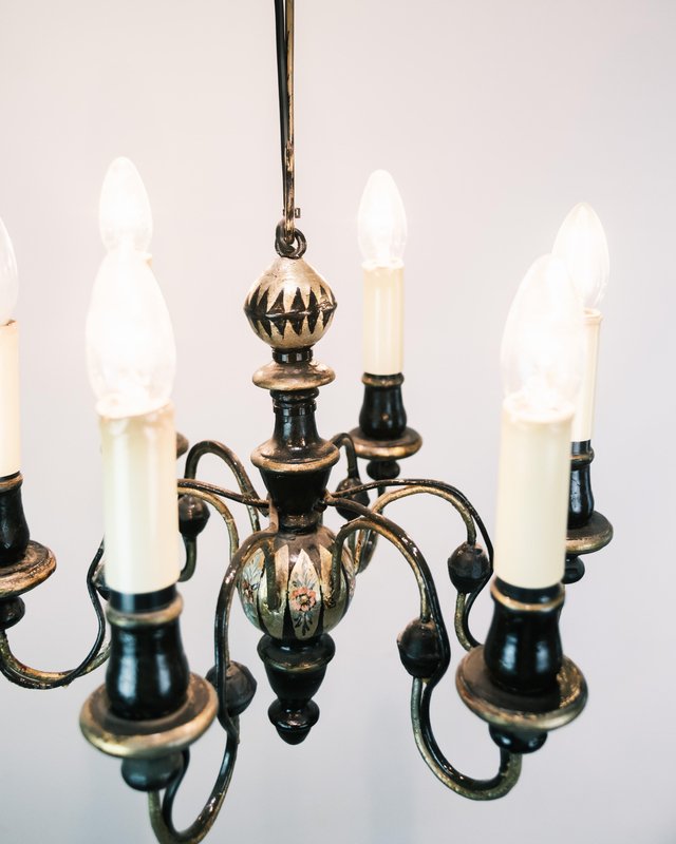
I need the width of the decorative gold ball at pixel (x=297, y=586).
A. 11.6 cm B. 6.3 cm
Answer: B
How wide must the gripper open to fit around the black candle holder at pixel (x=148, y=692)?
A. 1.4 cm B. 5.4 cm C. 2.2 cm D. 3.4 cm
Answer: B
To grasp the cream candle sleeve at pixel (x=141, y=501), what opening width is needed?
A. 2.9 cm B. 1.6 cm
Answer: A
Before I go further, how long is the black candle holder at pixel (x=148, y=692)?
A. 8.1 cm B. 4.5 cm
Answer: A
